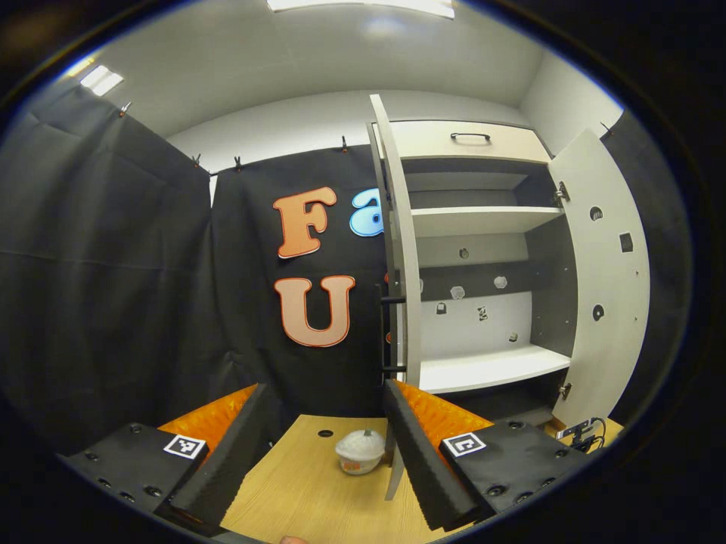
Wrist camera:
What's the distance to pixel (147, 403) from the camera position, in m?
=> About 0.391 m.
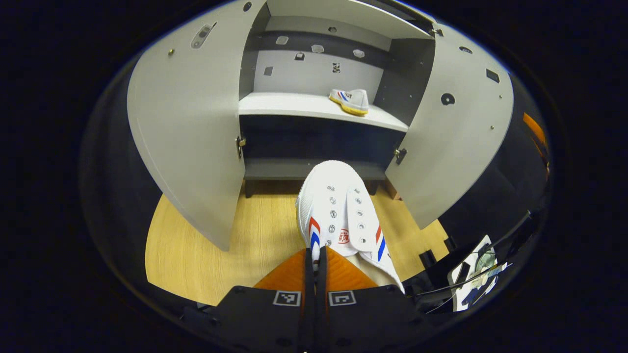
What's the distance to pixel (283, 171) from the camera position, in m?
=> About 0.402 m.
